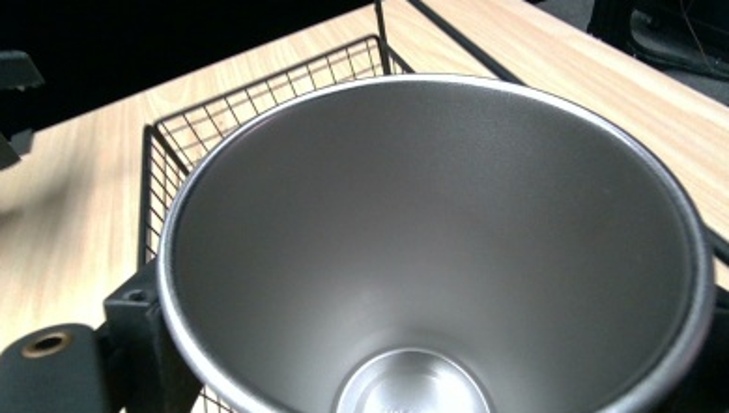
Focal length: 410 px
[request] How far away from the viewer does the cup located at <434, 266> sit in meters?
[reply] 0.109 m
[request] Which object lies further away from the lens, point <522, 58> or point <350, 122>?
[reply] point <522, 58>
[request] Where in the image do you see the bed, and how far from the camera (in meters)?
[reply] bed not found
